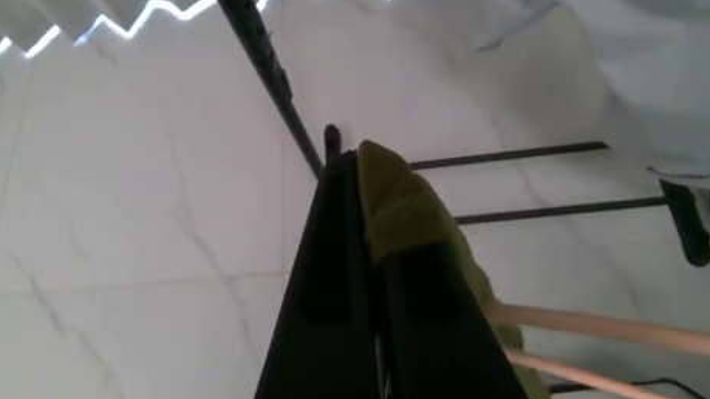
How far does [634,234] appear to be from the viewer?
1.11 m

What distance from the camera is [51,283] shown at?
1202mm

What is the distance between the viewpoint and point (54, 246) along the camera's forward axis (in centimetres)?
123.7

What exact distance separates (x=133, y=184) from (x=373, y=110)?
654 millimetres

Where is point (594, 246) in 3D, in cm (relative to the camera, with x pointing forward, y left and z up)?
(110.8, -50.5, -9.9)

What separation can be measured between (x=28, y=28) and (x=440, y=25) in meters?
1.22

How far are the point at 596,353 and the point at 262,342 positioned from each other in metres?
0.68

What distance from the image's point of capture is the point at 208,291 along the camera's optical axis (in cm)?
115.8

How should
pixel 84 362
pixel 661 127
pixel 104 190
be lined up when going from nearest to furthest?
pixel 661 127, pixel 84 362, pixel 104 190

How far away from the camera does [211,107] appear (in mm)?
1337

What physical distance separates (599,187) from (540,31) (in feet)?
1.42

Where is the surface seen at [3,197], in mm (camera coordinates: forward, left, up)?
(1306, 964, 5)

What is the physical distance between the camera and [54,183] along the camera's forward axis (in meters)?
1.30

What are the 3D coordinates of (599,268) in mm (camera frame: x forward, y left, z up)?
(1092, -506, -142)

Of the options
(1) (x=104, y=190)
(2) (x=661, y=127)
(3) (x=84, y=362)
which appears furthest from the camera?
(1) (x=104, y=190)

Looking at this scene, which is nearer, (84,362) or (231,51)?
(84,362)

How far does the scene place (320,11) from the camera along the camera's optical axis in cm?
140.7

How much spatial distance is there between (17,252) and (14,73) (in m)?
0.60

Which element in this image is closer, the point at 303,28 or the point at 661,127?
the point at 661,127

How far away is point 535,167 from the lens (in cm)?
118.0

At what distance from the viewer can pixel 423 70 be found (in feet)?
4.29

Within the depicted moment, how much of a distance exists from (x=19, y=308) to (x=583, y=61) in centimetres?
151.3
